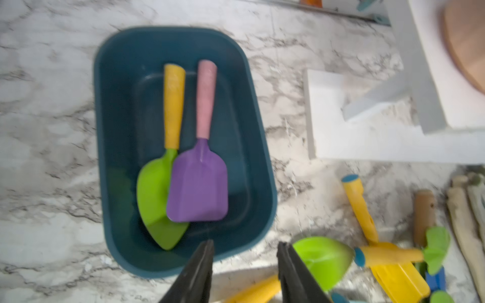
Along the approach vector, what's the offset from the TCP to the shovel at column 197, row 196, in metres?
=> 0.097 m from the fingertips.
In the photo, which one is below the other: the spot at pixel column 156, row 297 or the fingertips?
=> In the photo, the spot at pixel column 156, row 297 is below the fingertips.
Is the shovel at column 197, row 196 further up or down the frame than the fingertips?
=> The shovel at column 197, row 196 is further up in the frame.
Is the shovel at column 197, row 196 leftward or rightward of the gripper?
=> I'm going with left.
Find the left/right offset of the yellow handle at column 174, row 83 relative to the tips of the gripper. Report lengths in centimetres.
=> From here, 8.9 cm left.
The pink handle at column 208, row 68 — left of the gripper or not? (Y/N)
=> Y
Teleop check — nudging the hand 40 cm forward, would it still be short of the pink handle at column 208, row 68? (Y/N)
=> N
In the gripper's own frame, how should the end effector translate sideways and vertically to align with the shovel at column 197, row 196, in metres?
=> To center the shovel at column 197, row 196 on the tool axis, the gripper moves 0.056 m left and 0.045 m down.
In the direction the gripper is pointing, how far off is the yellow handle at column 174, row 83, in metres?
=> That'd be 0.167 m.
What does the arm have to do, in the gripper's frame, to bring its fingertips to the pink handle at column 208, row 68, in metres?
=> Go 0.050 m left, 0.081 m up and 0.192 m forward.
